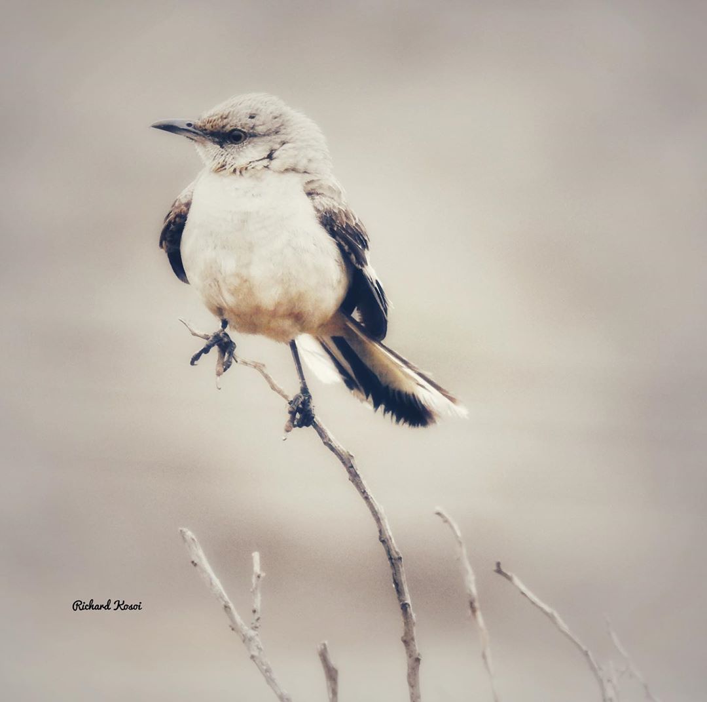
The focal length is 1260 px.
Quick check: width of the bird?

7.1 cm

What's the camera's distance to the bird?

Close to 39.3 cm.

